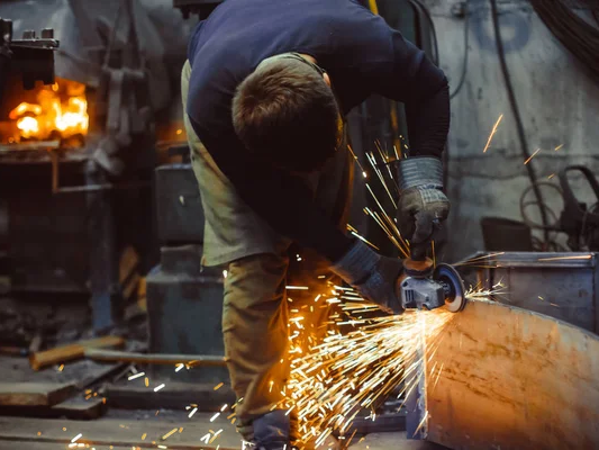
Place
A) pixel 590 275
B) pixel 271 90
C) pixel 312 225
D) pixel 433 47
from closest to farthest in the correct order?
pixel 271 90, pixel 312 225, pixel 590 275, pixel 433 47

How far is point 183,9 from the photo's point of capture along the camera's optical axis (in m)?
3.01

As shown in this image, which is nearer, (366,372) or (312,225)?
(312,225)

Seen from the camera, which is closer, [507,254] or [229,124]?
[229,124]

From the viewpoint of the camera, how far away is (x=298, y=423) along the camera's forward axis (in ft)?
7.70

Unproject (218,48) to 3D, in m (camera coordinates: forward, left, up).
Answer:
(1.94, 0.24, 0.53)

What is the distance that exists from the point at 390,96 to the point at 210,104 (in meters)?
0.60

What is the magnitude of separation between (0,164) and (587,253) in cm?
403

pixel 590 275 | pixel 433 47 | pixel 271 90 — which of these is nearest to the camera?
pixel 271 90

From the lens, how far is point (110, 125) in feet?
14.2

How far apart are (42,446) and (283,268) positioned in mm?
1322

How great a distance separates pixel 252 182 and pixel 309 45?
459mm

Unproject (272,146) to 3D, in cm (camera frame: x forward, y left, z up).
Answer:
(182, 8, 22)

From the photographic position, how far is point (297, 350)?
2604 millimetres

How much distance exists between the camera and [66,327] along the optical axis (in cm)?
476

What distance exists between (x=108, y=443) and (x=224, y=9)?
178 centimetres

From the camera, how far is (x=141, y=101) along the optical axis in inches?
177

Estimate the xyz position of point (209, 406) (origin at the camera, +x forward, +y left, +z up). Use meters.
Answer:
(3.14, 0.44, -0.88)

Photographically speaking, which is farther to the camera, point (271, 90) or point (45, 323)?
point (45, 323)

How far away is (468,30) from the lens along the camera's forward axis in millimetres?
4452

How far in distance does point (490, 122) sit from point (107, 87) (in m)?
2.63

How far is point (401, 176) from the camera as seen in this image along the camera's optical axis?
7.33 feet

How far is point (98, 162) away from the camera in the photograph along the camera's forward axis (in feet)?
14.3
